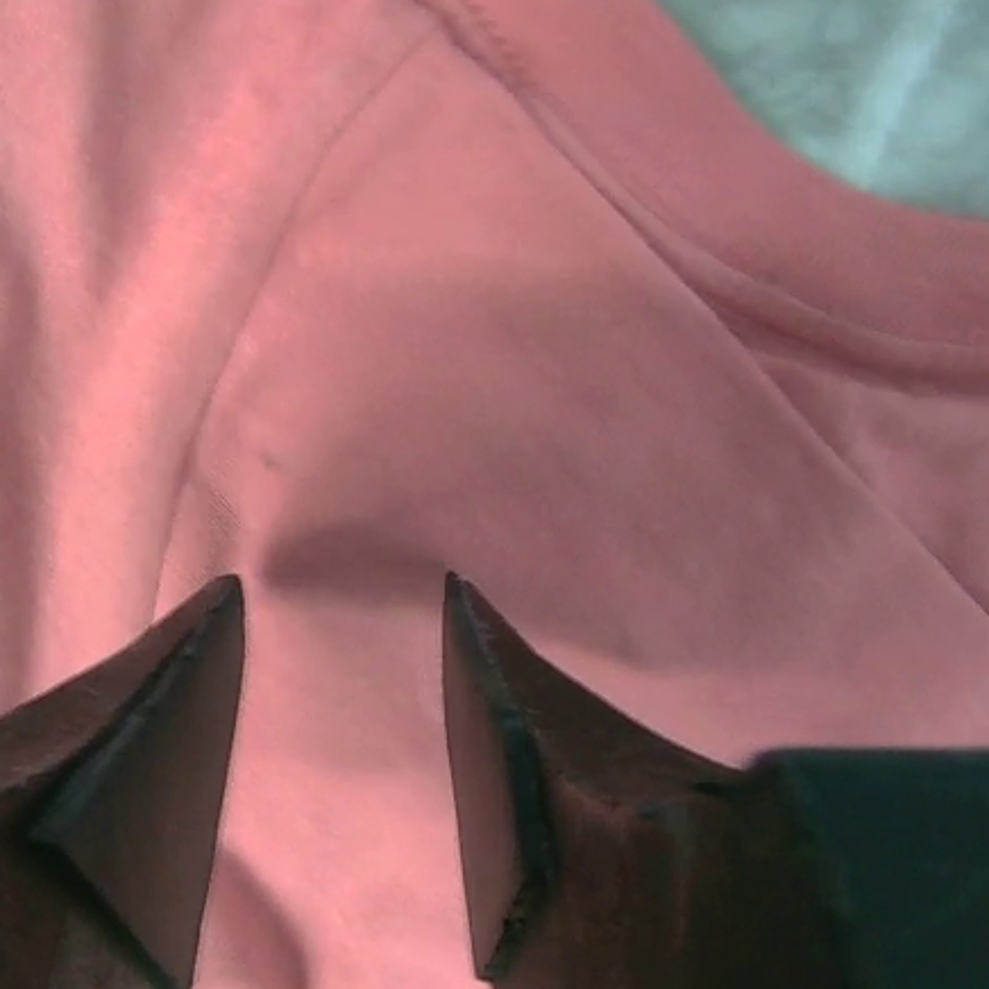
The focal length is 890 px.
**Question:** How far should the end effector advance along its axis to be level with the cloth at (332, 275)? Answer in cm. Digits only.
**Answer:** 3.8

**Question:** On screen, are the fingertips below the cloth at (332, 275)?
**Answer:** yes

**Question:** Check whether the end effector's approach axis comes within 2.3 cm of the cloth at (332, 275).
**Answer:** no

